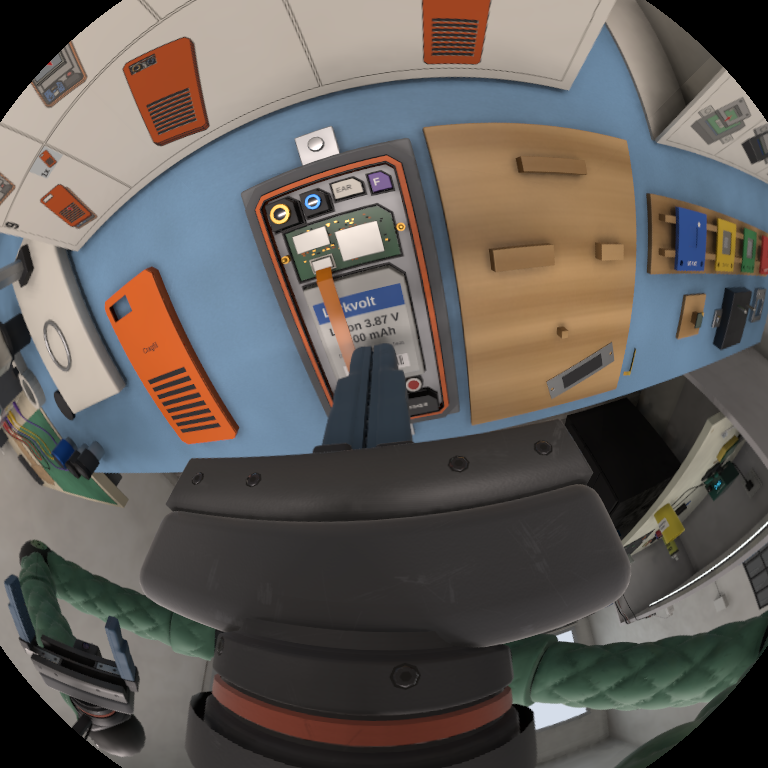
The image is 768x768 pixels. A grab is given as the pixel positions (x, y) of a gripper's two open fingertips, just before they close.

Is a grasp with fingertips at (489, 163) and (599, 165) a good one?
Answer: Yes

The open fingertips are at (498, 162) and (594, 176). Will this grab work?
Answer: Yes

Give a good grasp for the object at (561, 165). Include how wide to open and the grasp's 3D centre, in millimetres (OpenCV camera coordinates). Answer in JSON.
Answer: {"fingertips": [[546, 142], [554, 189]], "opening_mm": 33, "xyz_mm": [104, -136, 115]}

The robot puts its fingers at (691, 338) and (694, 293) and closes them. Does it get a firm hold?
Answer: Yes

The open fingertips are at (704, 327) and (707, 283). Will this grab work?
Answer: No

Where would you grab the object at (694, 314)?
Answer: [[689, 334], [696, 297]]

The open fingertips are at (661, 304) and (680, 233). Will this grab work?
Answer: No

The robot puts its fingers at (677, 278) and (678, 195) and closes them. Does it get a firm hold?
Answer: Yes

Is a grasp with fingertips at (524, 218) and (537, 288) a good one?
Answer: Yes

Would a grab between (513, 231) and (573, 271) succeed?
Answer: No

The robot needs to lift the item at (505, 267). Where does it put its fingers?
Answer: [[517, 228], [523, 282]]

